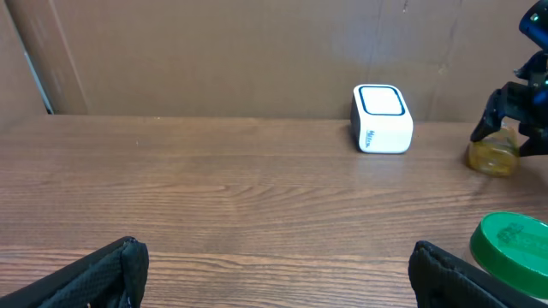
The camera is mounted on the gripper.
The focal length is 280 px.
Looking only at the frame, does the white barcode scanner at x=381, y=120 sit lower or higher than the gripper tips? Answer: higher
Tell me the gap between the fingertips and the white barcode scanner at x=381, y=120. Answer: ~43 cm
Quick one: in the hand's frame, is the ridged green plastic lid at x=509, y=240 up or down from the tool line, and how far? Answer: down: 8 cm
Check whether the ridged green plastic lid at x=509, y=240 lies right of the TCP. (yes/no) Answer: yes
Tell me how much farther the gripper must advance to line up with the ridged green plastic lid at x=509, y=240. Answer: ~9 cm
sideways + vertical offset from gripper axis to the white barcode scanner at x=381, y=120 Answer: right: 18 cm, down: 8 cm
